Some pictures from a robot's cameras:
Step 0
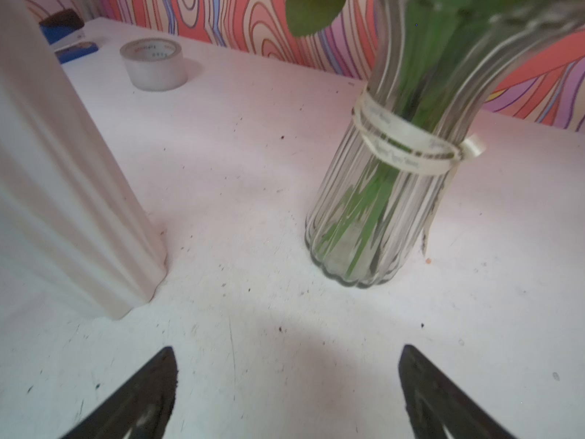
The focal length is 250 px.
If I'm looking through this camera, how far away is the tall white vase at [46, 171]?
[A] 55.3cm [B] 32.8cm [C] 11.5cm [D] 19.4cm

C

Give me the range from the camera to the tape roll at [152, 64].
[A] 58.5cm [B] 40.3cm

B

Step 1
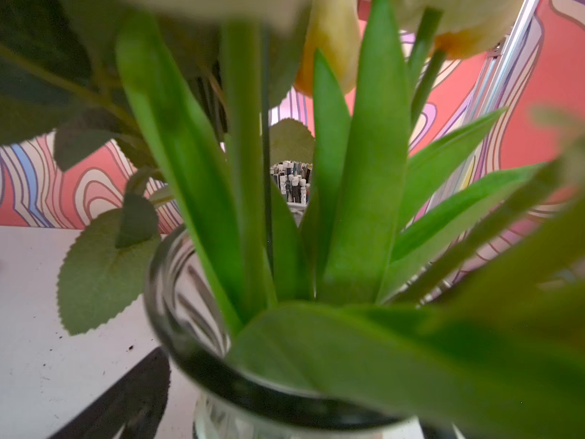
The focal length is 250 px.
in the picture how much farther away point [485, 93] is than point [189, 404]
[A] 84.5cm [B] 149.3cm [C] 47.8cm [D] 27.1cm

D

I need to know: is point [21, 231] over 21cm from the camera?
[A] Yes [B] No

A

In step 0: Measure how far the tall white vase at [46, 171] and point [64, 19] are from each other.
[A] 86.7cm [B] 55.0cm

B

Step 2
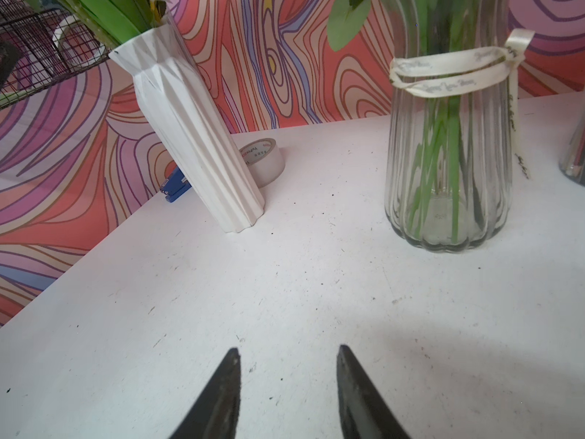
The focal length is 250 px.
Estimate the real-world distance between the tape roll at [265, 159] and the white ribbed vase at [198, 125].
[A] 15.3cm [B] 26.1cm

A

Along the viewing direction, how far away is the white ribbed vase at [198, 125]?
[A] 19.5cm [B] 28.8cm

B

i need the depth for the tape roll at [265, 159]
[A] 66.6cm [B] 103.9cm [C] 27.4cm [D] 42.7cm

D

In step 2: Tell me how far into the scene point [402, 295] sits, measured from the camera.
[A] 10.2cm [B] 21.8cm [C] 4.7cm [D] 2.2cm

B

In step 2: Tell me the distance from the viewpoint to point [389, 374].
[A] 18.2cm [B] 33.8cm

A

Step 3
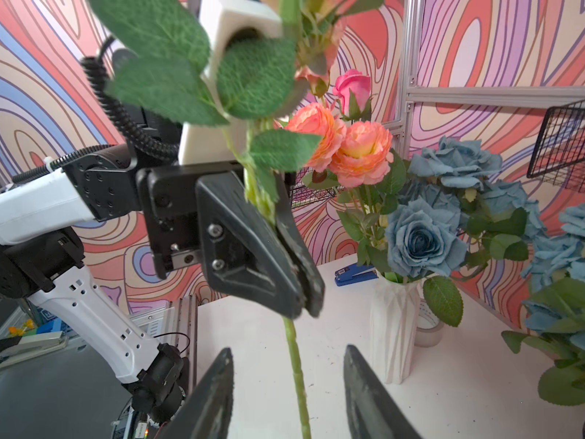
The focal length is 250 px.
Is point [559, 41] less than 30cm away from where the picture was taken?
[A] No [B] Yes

A

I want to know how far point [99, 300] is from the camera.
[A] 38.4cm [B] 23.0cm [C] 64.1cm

A

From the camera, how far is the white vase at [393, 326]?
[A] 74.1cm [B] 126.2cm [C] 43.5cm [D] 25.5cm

C

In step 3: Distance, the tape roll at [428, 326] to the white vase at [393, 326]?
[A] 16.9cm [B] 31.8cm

A

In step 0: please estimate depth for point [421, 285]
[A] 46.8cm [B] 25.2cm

B

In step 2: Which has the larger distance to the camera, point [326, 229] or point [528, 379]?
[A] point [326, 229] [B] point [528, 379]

A

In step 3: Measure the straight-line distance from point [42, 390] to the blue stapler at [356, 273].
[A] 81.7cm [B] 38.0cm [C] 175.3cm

A

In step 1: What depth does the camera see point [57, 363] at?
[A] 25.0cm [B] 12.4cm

A

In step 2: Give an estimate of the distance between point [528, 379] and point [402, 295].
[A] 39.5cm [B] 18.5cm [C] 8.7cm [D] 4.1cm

C

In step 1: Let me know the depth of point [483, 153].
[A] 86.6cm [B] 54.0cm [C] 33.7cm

B

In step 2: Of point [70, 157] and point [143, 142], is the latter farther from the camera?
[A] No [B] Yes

B

